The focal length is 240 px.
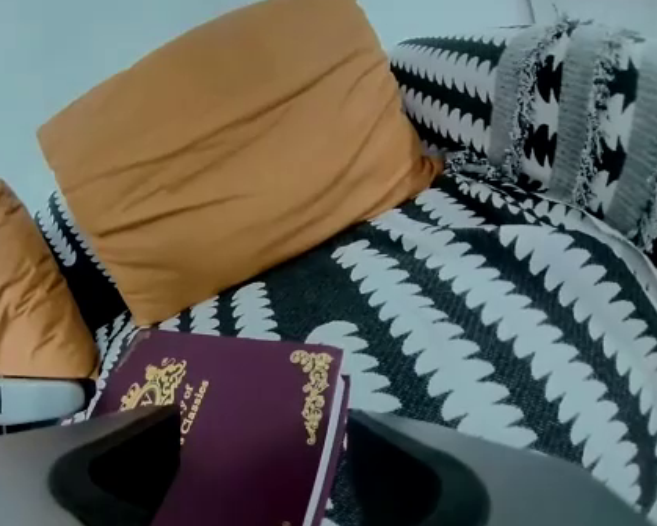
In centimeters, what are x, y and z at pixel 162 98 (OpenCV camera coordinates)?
(-17.4, -19.9, 20.2)

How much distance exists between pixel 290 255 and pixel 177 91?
9.24 inches

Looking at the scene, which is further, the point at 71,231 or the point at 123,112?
the point at 71,231

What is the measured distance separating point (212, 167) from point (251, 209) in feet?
0.22

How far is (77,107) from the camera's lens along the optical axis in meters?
0.17

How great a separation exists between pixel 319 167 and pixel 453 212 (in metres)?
0.15

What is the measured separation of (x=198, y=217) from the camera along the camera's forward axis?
0.24 metres

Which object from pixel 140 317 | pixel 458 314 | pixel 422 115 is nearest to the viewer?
pixel 458 314

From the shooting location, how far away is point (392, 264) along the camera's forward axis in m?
0.23

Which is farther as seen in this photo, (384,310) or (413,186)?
(413,186)

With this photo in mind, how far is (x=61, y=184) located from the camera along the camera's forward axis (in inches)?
7.32

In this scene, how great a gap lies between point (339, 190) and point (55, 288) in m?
0.44

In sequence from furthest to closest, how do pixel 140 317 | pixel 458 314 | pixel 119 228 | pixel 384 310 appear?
pixel 140 317 → pixel 119 228 → pixel 384 310 → pixel 458 314

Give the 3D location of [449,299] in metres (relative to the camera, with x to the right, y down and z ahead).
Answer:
(0.095, 0.026, 0.182)

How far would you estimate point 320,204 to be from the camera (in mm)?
269

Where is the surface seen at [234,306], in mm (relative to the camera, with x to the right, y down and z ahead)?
(-106, 49, 248)

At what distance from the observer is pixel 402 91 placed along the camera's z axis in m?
0.33

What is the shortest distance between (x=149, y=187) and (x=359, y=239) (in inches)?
9.78

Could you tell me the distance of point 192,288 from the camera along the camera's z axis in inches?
10.16

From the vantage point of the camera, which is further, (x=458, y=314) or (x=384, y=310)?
(x=384, y=310)

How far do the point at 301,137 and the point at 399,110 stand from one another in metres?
0.14

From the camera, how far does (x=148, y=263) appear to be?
0.24 metres

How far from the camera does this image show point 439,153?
329 mm
